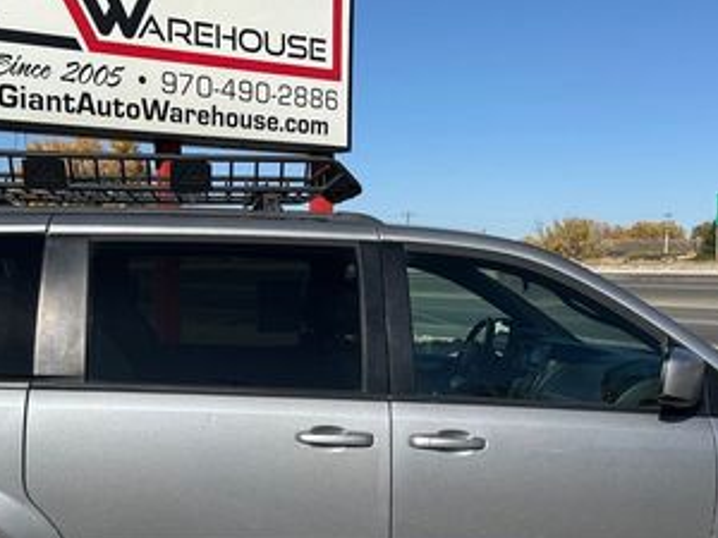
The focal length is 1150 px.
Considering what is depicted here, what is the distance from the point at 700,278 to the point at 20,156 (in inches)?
1950

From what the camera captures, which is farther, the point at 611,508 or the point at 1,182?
the point at 1,182

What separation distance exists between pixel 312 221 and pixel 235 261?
1.06 ft

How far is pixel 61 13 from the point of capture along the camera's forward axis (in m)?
8.37

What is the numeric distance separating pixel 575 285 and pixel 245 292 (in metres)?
1.19

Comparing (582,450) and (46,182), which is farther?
(46,182)

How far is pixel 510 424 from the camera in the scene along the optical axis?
152 inches

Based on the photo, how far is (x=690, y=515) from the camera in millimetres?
3952

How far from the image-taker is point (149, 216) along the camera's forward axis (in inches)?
158

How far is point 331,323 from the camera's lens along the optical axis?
12.9 feet

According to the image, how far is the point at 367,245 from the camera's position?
159 inches

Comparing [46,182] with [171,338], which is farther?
[46,182]

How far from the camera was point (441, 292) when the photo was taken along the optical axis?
4229 millimetres

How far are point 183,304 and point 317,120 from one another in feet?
19.4

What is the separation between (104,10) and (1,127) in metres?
1.18

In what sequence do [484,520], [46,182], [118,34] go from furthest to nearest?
[118,34] > [46,182] > [484,520]

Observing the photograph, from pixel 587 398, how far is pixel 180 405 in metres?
1.41

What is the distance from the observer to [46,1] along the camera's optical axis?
830 cm

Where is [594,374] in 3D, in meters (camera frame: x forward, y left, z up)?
(4.09, -0.83, -0.37)

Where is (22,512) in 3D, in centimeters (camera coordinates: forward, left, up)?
(361, 108, -79)

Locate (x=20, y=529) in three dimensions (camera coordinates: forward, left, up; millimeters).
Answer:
(3613, 1092, -841)

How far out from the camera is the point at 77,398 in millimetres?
3688

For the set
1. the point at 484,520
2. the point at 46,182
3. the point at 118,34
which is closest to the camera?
the point at 484,520
